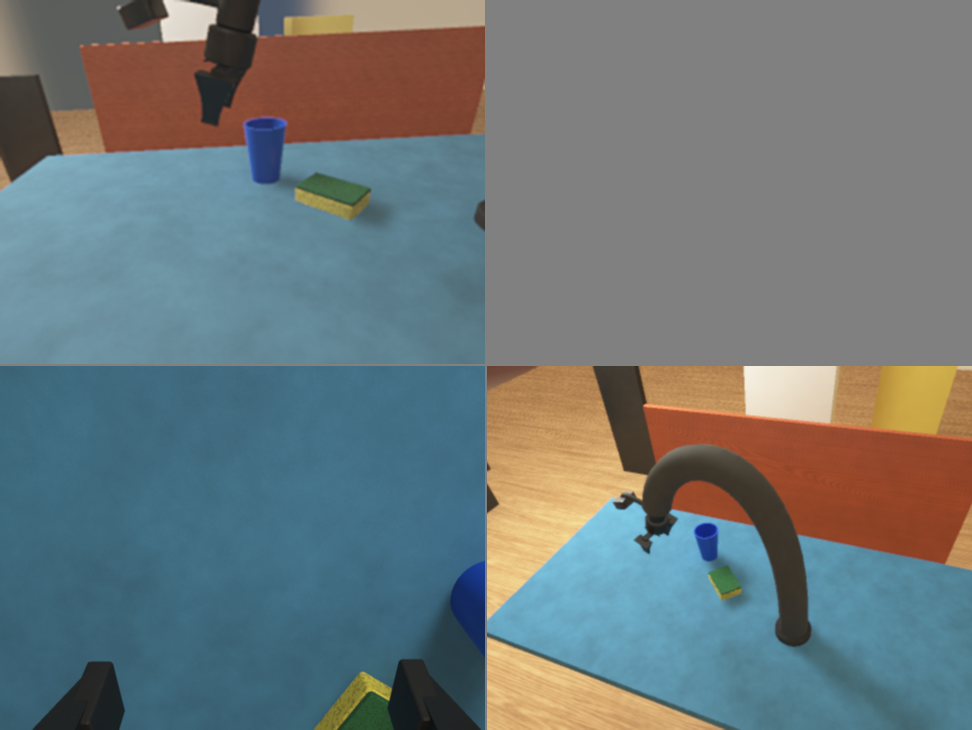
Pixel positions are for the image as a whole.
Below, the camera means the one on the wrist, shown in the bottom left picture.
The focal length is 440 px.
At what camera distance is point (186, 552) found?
10.73 inches

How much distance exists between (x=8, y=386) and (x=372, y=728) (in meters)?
0.29

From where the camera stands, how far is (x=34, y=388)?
0.25 meters

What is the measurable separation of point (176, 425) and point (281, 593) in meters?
0.12

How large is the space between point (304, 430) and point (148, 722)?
0.732 feet

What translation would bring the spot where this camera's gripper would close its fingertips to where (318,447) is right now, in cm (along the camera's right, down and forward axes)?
(4.0, -9.5, 13.8)

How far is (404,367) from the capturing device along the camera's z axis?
239 mm

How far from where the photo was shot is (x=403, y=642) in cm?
28.8

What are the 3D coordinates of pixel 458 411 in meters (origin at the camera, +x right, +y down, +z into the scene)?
(0.125, -0.079, 0.245)

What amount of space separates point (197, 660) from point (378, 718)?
0.401 ft

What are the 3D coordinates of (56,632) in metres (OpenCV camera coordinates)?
(-0.120, 0.055, 0.290)

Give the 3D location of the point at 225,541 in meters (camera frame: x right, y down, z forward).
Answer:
(-0.011, -0.004, 0.270)

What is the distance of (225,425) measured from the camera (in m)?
0.25

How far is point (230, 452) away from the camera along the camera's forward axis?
255mm

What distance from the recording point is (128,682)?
300 mm

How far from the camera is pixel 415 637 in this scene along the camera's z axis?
0.941 feet

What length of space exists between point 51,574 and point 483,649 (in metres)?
0.26

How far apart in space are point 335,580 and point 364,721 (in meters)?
0.09

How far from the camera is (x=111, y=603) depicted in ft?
0.93
